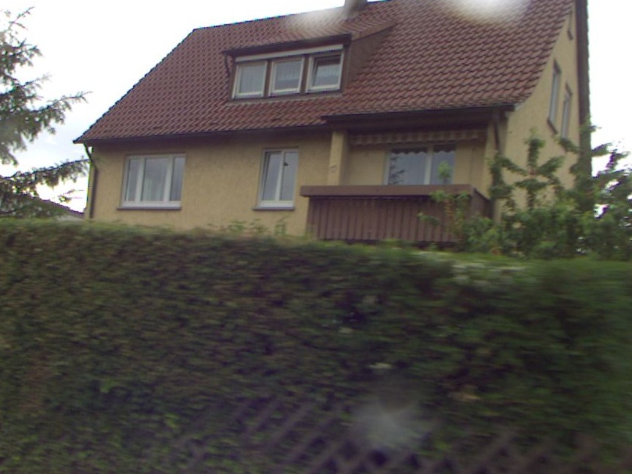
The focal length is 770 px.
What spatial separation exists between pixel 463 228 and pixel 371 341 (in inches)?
410

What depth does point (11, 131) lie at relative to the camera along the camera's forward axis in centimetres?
1111

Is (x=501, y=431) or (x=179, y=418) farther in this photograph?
(x=179, y=418)

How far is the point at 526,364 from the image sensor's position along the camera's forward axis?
169 inches

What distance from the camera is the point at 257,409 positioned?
4484 millimetres

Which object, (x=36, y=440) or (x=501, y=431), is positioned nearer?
(x=501, y=431)

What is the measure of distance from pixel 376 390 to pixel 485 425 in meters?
0.65

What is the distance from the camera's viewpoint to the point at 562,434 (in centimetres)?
383

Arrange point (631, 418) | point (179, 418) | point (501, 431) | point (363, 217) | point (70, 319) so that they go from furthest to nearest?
point (363, 217) > point (70, 319) > point (179, 418) > point (631, 418) > point (501, 431)

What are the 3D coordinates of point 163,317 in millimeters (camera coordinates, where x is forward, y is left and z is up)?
(4787, 964, -486)

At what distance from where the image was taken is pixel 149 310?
483 cm

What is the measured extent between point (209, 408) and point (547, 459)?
6.34 ft

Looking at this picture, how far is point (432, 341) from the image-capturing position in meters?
4.17

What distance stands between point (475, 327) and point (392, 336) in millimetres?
454

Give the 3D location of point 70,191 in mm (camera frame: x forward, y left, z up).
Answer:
(11618, 3769, 686)

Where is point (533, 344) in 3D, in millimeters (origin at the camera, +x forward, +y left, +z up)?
(3940, -1062, -516)

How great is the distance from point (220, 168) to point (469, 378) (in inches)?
647

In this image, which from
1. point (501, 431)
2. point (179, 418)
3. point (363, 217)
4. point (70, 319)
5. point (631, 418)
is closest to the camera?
point (501, 431)

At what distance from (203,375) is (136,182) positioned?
17973mm

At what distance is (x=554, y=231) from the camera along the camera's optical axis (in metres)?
13.5

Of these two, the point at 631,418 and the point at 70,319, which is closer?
the point at 631,418

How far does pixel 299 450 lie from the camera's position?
436 centimetres

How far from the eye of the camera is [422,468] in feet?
14.4
